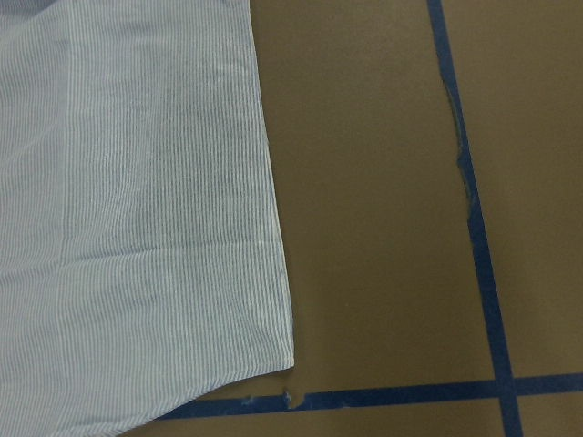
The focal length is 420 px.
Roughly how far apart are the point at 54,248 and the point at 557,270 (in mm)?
330

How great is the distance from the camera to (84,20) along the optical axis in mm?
337

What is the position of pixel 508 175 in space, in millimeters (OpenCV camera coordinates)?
(138, -27, 269)

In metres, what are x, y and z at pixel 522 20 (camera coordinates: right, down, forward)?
(0.159, -0.137, 0.291)

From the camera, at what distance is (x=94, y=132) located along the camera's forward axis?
0.32 m

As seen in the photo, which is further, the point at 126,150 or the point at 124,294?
the point at 126,150

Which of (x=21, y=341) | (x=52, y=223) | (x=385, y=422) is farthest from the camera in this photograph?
(x=52, y=223)

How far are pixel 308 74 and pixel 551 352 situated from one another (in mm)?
237

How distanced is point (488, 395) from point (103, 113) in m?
0.32

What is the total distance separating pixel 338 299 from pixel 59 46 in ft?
0.96

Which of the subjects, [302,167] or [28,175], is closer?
[302,167]

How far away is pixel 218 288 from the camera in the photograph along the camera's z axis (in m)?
0.28

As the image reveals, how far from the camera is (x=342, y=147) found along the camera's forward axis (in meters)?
0.29

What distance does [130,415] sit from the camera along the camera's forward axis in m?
0.26

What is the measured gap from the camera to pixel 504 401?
0.24 meters

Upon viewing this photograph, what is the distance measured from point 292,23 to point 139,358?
26.0 centimetres

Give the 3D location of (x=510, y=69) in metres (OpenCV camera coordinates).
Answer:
(0.148, -0.100, 0.285)

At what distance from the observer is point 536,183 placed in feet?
0.87

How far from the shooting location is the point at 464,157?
0.908 ft

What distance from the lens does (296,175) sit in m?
0.29

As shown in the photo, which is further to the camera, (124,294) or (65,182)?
(65,182)

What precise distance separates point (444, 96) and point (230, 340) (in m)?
0.22

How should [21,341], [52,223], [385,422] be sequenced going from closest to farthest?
1. [385,422]
2. [21,341]
3. [52,223]
